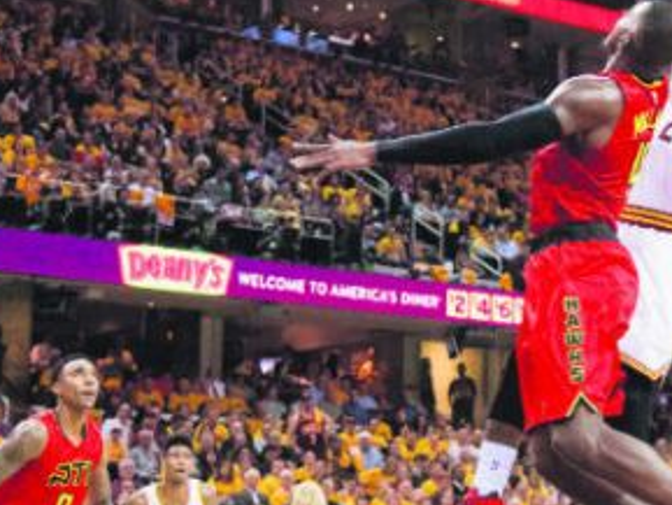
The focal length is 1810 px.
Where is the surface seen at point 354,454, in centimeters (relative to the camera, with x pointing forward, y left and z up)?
(2010, -21, -223)

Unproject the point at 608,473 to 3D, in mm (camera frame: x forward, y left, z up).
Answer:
(6310, -952, -777)

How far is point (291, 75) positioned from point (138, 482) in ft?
38.6

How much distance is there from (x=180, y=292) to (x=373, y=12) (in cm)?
1216

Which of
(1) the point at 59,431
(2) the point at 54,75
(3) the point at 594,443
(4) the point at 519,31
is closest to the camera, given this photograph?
(3) the point at 594,443

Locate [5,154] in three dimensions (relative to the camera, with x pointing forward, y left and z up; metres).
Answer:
(21.11, 3.73, 1.11)

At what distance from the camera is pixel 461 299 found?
23240 millimetres

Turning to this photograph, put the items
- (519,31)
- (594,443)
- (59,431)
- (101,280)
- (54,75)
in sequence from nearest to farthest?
(594,443), (59,431), (101,280), (54,75), (519,31)

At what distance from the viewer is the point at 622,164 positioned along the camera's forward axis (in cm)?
654

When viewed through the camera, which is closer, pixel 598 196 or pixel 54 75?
pixel 598 196

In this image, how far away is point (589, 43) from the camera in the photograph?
33.7 meters

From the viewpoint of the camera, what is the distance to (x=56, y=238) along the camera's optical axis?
65.4 ft

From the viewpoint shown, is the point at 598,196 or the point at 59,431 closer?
the point at 598,196

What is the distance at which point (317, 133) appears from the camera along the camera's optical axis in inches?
1053

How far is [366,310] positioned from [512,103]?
9834 millimetres

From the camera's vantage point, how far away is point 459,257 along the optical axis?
2466 centimetres

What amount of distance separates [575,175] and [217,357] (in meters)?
19.7

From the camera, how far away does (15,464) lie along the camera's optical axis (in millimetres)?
9271

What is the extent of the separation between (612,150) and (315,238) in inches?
626

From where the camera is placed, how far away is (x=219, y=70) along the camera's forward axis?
2693 centimetres

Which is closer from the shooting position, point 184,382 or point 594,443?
point 594,443

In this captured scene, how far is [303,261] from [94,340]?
4315 millimetres

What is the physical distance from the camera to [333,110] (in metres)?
27.5
